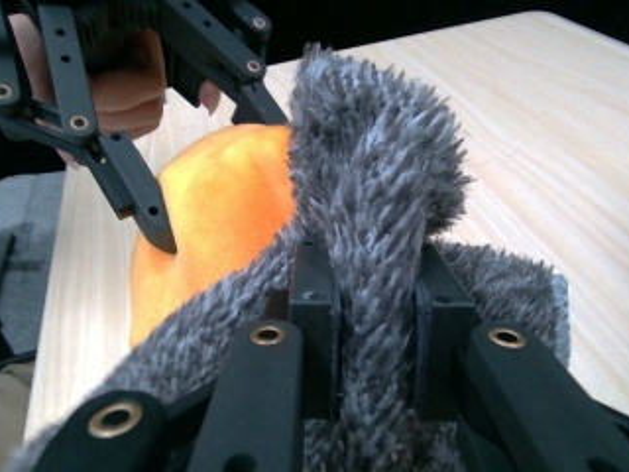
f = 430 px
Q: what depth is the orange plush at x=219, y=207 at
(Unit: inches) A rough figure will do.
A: 5 inches
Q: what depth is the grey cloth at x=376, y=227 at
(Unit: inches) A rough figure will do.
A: 3 inches
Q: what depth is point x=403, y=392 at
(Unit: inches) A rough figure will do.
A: 3 inches
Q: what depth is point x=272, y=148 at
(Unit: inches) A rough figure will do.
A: 5 inches
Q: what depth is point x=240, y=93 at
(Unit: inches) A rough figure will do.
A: 7 inches
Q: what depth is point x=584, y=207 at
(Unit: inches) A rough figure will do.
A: 12 inches
